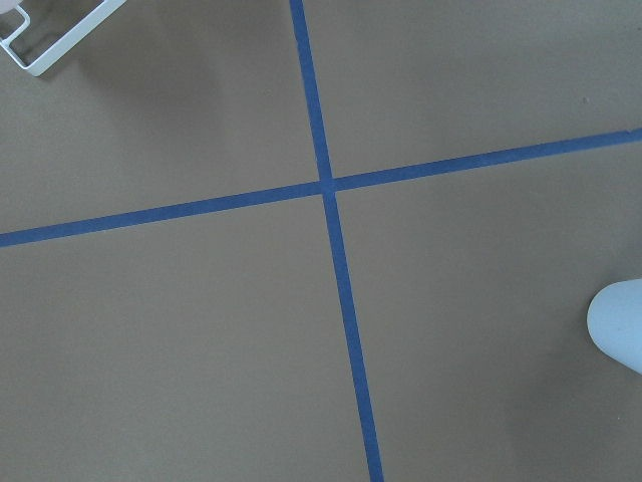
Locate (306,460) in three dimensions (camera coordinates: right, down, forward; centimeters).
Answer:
(-1.1, 16.0, 34.5)

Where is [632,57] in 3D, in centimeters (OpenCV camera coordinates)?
(23.9, -14.3, 35.6)

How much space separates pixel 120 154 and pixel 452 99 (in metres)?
0.253

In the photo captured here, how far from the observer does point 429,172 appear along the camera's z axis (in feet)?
1.154

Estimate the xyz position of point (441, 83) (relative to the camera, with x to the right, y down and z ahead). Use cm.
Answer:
(9.1, -12.1, 35.4)

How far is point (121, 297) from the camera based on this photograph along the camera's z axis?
1.137 feet

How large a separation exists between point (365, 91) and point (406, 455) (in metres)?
0.274

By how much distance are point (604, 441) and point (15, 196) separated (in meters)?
0.479

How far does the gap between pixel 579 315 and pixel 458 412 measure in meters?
0.116

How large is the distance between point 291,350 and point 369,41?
0.788 feet

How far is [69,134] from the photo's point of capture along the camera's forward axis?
0.349 m

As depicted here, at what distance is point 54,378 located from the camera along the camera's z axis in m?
0.345

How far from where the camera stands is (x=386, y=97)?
353mm

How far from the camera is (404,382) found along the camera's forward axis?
348 millimetres

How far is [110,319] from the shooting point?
0.346 m

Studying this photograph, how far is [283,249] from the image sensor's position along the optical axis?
34.9 centimetres

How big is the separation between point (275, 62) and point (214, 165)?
0.090m

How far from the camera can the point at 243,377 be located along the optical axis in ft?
1.136
